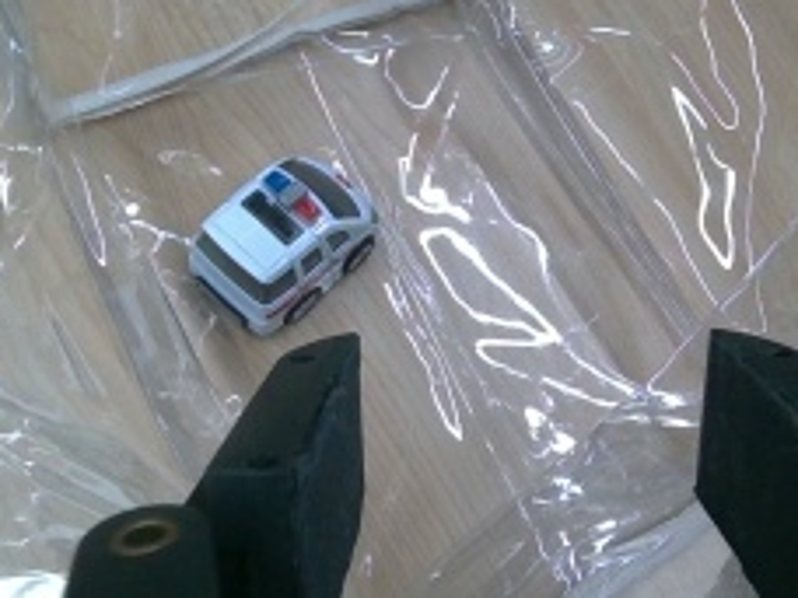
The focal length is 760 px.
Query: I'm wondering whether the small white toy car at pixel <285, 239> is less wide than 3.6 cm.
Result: No.
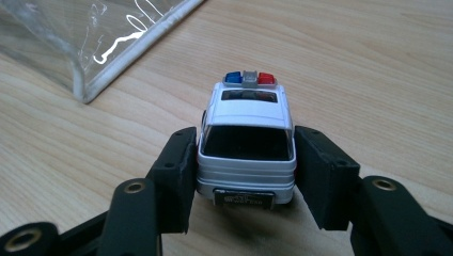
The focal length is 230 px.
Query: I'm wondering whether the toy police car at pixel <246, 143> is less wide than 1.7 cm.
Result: No.
